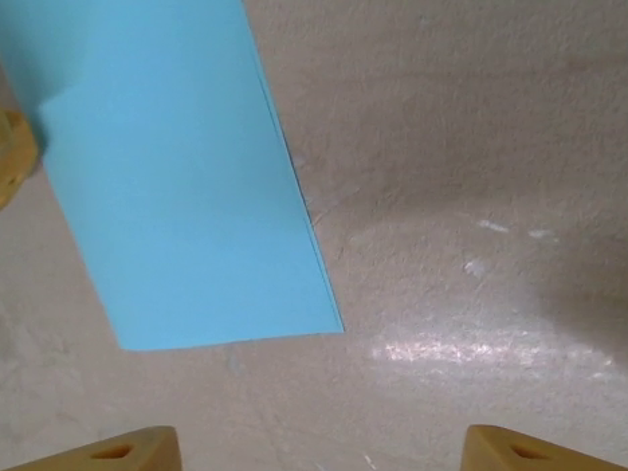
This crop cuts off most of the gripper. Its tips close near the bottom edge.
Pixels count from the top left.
the blue paper at [124, 40] along-axis distance ahead of gripper	0.090 metres
horizontal and vertical fingertip correction for the blue paper at [124, 40]	left 0.056 metres, up 0.061 metres
